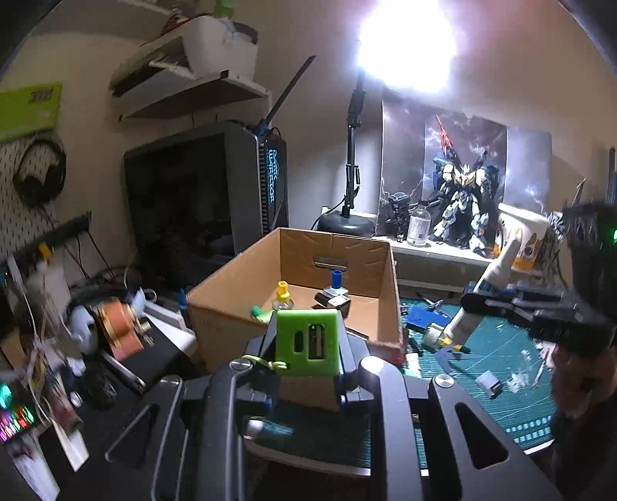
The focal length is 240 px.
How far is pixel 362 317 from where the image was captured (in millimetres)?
503

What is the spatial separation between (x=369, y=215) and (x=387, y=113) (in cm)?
29.3

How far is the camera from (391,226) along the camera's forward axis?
1.835 ft

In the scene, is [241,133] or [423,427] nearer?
[423,427]

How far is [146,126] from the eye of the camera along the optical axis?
1.995ft

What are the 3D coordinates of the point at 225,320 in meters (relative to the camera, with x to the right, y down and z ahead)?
(-0.099, 0.074, 0.267)

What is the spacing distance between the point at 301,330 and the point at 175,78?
57.5 cm

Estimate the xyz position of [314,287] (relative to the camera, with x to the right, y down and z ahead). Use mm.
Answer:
(16, 74, 611)

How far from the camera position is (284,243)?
0.59 metres

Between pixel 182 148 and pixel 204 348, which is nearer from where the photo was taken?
pixel 204 348

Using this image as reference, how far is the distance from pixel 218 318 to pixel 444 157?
0.64 m

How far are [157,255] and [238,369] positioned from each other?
731 mm

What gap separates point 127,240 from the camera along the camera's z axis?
26.50 inches

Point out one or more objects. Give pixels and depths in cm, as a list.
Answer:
- lamp stand [349,185]: 56.7 cm
- lime green plastic box [308,343]: 8.3 cm
- yellow-capped bottle [283,296]: 46.1 cm
- dark PC tower [208,192]: 50.1 cm
- robot model [462,200]: 47.9 cm
- open cardboard box [239,304]: 42.1 cm

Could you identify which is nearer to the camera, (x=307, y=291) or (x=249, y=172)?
(x=249, y=172)

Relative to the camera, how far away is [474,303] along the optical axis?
0.491 feet

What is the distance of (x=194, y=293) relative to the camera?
0.29 meters

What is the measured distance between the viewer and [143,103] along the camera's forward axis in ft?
1.38
